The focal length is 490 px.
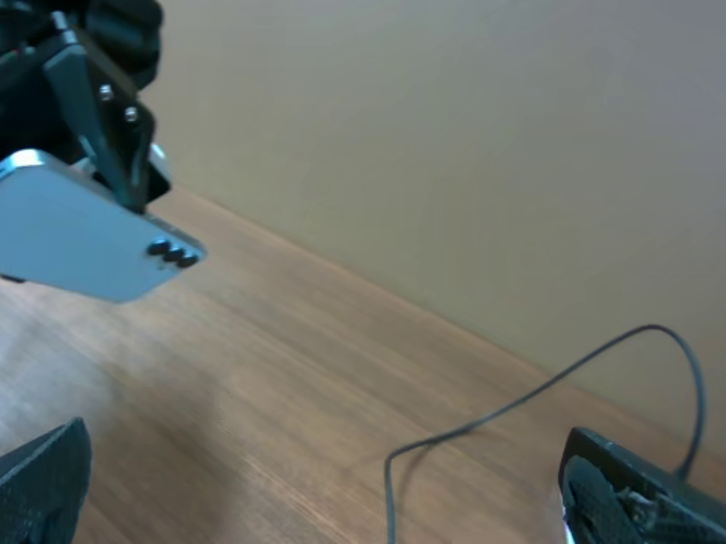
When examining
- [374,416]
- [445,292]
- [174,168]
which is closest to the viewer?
[374,416]

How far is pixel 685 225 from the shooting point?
0.522 metres

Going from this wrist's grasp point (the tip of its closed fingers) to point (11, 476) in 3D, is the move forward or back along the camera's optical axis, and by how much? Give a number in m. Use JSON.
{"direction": "back", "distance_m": 0.027}

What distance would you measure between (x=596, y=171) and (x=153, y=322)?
0.478m

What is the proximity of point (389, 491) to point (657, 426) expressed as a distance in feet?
1.244

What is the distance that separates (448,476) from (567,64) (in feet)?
1.412

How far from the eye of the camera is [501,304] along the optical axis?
0.617 m

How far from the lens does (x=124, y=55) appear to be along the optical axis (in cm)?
32.4

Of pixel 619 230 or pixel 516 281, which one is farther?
pixel 516 281

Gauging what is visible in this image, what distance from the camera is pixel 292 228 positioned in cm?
71.5

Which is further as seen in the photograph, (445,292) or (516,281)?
(445,292)

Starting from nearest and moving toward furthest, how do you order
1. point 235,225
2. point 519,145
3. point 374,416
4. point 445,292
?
1. point 374,416
2. point 519,145
3. point 445,292
4. point 235,225

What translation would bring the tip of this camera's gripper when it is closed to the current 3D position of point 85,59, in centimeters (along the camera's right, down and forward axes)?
(-12.3, -13.4, 12.4)

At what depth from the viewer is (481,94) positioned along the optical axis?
0.570m

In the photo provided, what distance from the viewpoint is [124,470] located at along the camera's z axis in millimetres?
288

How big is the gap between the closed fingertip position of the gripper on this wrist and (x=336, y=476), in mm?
273

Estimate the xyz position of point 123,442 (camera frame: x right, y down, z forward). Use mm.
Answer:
(-155, 110, 305)

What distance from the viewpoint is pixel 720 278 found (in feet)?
1.709

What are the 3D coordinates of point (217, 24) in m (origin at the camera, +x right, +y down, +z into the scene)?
(-0.210, -0.355, 0.685)

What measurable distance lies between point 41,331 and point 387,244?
0.417 metres

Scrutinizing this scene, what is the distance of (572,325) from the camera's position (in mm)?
589

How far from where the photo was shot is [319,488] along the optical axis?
0.330 metres

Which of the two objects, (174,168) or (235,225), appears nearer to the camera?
(235,225)

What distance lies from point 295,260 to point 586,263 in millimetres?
351

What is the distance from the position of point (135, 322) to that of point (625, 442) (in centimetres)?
49.5

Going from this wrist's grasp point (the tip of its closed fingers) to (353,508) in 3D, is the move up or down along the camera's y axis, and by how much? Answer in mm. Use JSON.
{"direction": "down", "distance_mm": 122}

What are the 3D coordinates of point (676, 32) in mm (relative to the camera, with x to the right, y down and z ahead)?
(299, -229, 487)
